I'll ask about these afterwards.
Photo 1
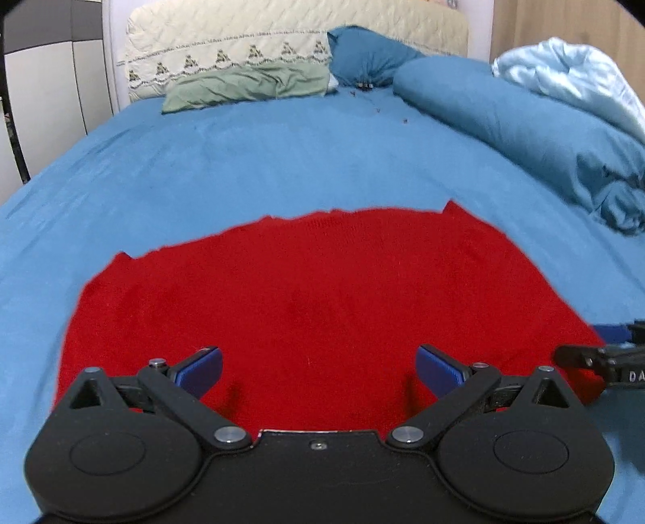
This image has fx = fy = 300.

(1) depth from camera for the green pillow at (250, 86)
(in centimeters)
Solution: About 87.9 cm
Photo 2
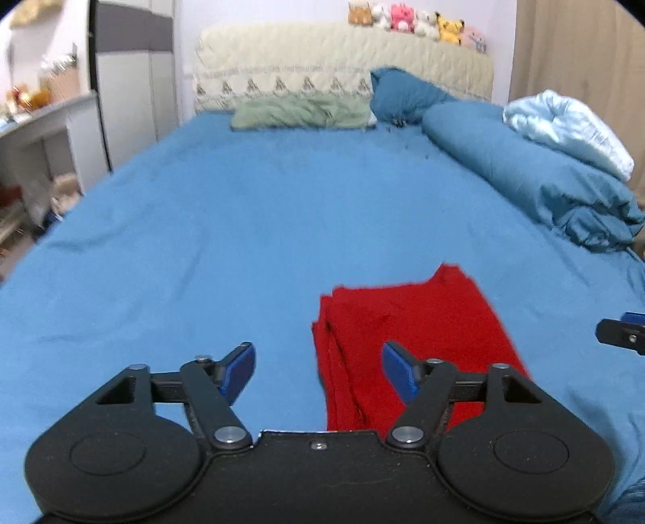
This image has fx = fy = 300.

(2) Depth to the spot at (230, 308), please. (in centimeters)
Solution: About 34.9 cm
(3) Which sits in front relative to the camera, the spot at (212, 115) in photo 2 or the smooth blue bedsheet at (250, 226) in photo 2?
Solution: The smooth blue bedsheet at (250, 226) in photo 2
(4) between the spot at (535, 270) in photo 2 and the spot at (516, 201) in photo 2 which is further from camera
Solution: The spot at (516, 201) in photo 2
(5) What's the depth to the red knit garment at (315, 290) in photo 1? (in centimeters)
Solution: About 23.7 cm
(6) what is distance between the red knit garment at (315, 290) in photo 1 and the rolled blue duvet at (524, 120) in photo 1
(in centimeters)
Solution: About 54.8 cm
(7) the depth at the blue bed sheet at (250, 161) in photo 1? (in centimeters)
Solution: About 44.6 cm
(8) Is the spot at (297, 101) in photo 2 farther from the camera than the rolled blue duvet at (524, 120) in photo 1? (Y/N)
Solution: Y
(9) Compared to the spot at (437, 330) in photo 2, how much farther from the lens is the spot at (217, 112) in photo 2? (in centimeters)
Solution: About 112.9 cm
